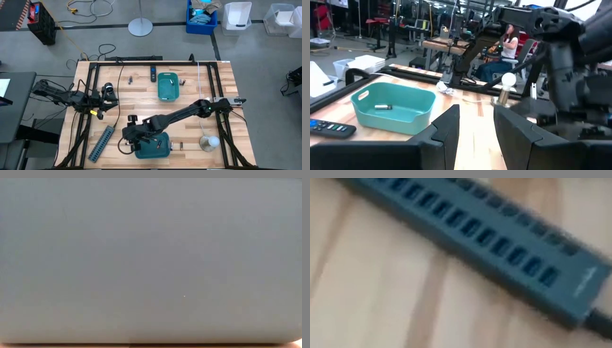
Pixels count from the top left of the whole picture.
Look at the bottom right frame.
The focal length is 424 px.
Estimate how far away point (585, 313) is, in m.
0.260
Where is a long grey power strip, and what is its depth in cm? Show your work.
Position in the image: (463, 217)
Edge pixels: (441, 244), (479, 183)
Size in pixels = √((479 - 441)² + (244 - 183)²) = 72 px
Actual size ≈ 5.1 cm
Distance = focal length × actual size / size in pixels = 424 × 5.1 / 72 = 30.0 cm
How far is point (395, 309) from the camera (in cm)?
27.7
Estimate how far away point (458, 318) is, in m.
0.277
